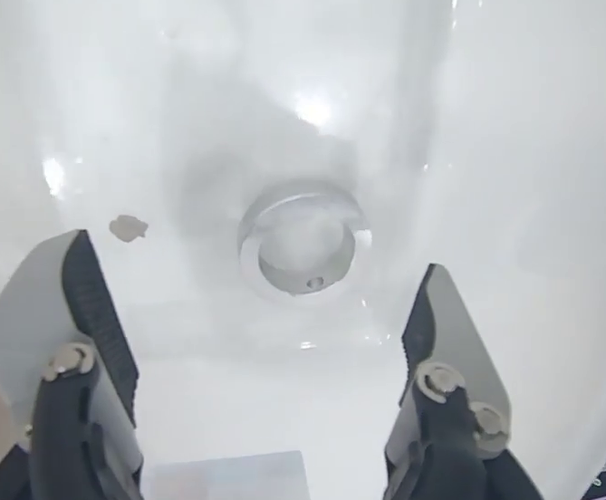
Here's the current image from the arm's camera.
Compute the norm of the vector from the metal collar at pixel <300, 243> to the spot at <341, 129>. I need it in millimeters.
48 millimetres
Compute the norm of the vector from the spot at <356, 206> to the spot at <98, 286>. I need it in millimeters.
100 millimetres
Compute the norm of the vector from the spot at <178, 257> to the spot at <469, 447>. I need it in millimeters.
126 millimetres
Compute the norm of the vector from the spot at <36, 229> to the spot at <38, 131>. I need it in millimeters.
39 millimetres
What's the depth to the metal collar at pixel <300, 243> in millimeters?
181 millimetres
